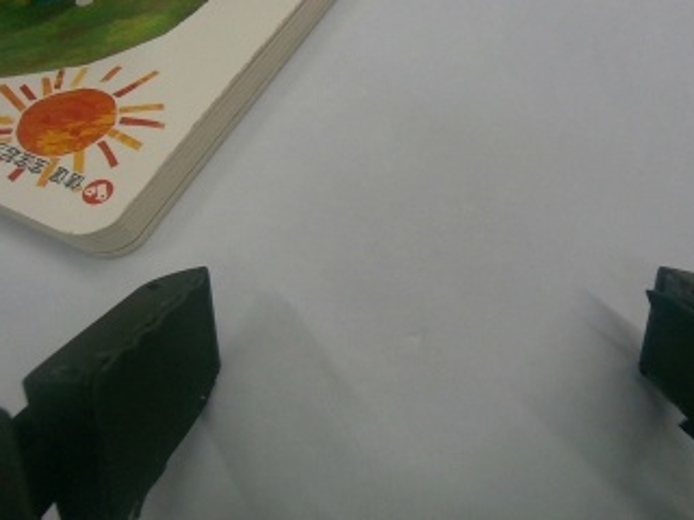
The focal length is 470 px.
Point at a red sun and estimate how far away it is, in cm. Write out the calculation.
Location: (92, 120)
Edges: (20, 122), (113, 122)
Size in the image = 113 - 20 = 93 px
Physical size ≈ 2.2 cm
Distance = focal length · physical size / size in the image = 470 · 2.2 / 93 = 11.1 cm
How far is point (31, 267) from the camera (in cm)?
10.5
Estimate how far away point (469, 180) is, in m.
0.118
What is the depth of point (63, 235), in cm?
9.9
